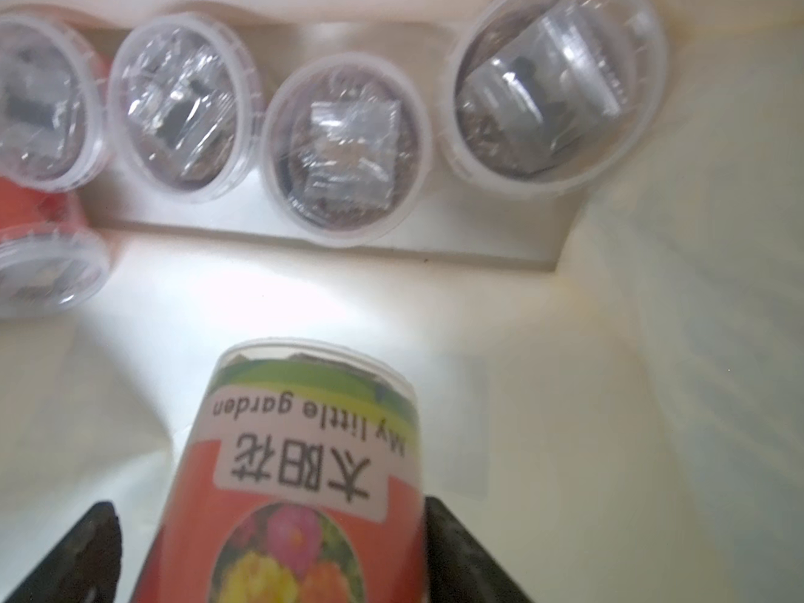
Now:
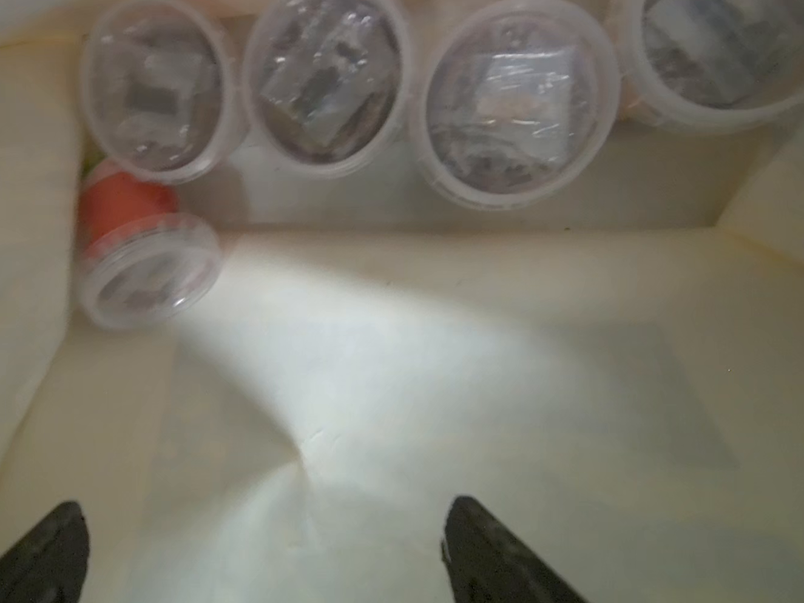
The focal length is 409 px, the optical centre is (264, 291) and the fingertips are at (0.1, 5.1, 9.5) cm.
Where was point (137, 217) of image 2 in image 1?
[15, 222]
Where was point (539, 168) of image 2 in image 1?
[370, 211]
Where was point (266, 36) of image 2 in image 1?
[127, 64]
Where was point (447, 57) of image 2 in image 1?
[291, 99]
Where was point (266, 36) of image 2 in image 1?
[128, 64]
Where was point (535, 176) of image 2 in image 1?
[368, 218]
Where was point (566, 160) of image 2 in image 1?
[391, 206]
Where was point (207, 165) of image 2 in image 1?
[84, 176]
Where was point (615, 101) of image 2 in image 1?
[432, 158]
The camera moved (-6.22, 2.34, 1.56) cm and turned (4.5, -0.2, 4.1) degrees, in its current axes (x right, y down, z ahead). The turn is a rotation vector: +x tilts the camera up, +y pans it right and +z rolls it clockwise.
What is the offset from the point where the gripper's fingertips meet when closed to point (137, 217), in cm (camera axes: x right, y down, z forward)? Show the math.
Same point in image 1: (15, 222)
Lens distortion: small
Corrected for the turn = (15, 222) rotated by (-4.5, 0.2, -4.1) degrees = (16, 272)
Disparity in x = 16 - 137 = -121 px
Pixels from centre = 16 - 264 = -248 px
Depth = (focal length * move right - pixels from centre * move ahead) / disparity = (409 * (-6.22) - (-248) * 1.56) / (-121) = (-2543.98 - (-386.88)) / (-121) = -2157.1 / (-121) = 17.8 cm
Right of the camera: about -5.6 cm
Down from the camera: about -3.0 cm
From the fingertips = (right, down, depth) - fingertips = (-5.6, -3.0, 17.8) - (0.1, 5.1, 9.5) = (-5.7, -8.1, 8.3) cm
Is that point where the fingertips would close? no
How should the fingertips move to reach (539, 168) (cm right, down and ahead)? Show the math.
Same point in image 1: (370, 211)
Lens distortion: small
Corrected for the turn = (370, 211) rotated by (-4.5, 0.2, -4.1) degrees = (365, 237)
Disparity in x = 365 - 539 = -174 px
Pixels from centre = 365 - 264 = 101 px
Depth = (focal length * move right - pixels from centre * move ahead) / disparity = (409 * (-6.22) - 101 * 1.56) / (-174) = (-2543.98 - 157.56) / (-174) = -2701.54 / (-174) = 15.5 cm
Right of the camera: about 10.5 cm
Down from the camera: about -4.4 cm
From the fingertips = (right, down, depth) - fingertips = (10.5, -4.4, 15.5) - (0.1, 5.1, 9.5) = (10.4, -9.5, 6.0) cm
Is that point where the fingertips would close? no
